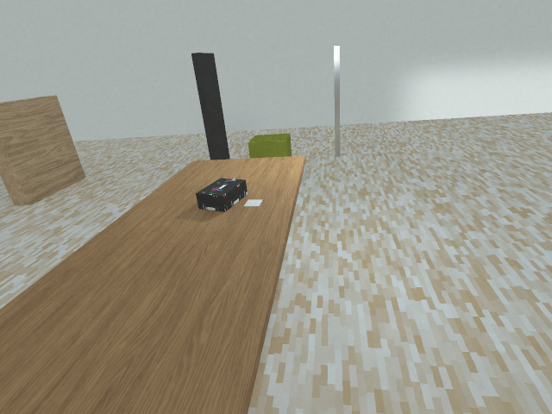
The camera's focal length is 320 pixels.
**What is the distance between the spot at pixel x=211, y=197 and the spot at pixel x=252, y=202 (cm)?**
13.7

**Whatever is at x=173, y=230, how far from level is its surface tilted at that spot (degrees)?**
0

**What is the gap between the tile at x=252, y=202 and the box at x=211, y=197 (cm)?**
2.7

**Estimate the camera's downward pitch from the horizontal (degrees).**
25

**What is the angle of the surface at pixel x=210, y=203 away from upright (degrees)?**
0

